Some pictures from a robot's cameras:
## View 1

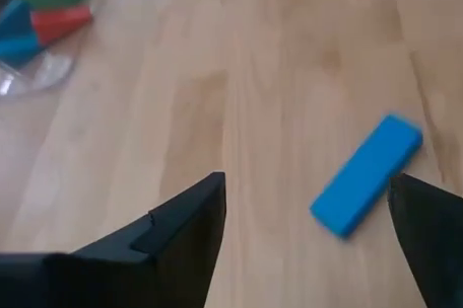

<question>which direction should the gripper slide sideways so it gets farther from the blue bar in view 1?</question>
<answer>left</answer>
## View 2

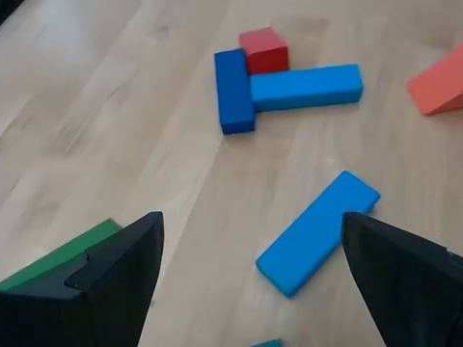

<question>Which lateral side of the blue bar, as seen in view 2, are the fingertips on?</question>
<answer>left</answer>
